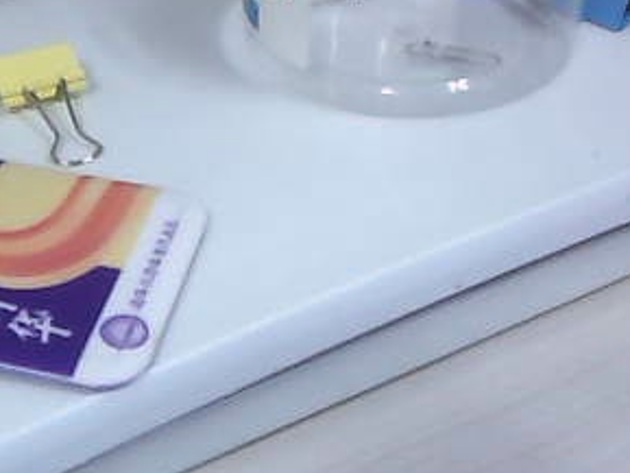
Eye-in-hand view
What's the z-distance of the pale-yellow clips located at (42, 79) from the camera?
about 0.282 metres
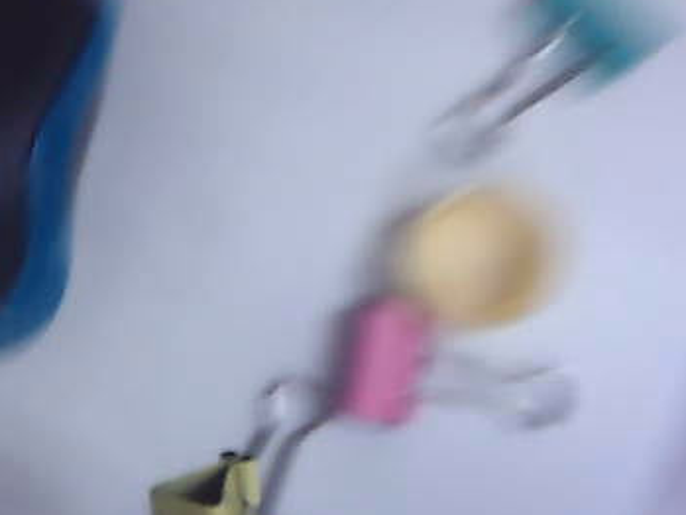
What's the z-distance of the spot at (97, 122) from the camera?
about 0.196 metres
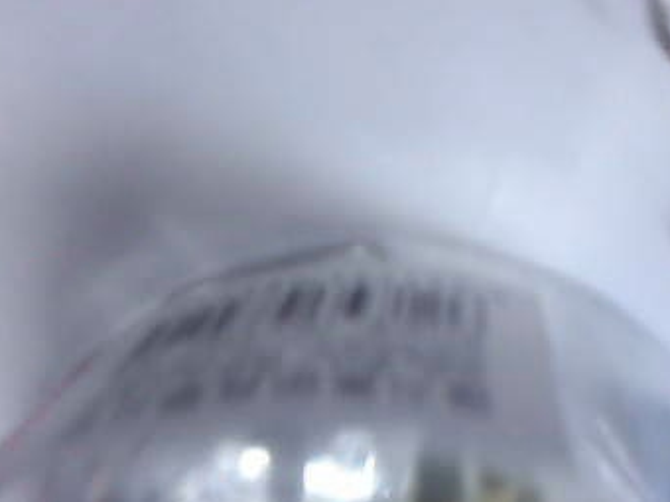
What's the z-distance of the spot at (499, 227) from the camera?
about 0.100 metres
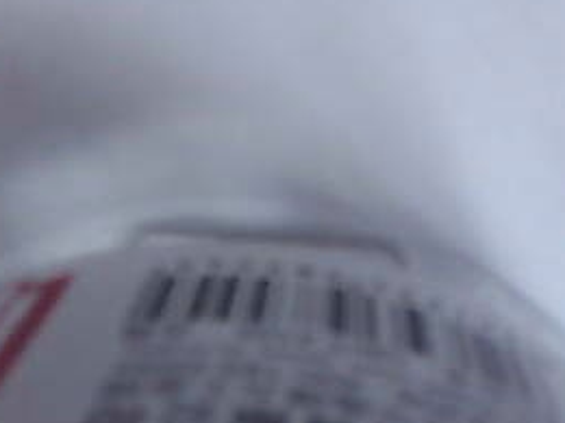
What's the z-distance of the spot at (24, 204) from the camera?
about 0.098 metres
